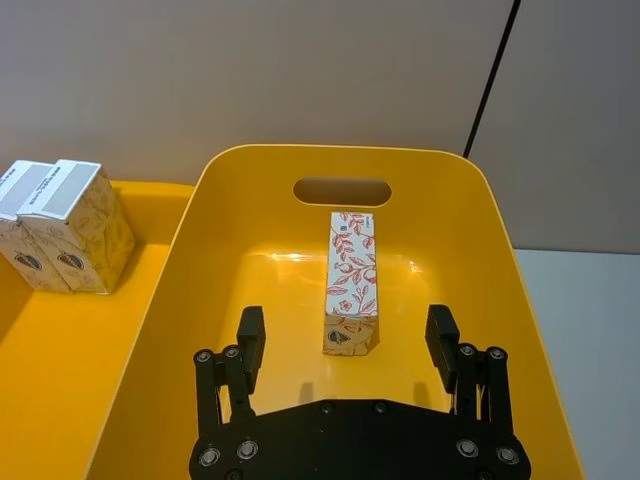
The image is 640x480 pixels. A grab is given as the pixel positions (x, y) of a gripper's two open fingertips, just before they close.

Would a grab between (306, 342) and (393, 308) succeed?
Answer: Yes

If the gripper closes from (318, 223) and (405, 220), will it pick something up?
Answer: No

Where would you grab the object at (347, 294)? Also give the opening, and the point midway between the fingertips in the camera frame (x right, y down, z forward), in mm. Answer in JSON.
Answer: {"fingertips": [[312, 279], [384, 283]], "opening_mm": 58, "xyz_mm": [22, 33, 317]}

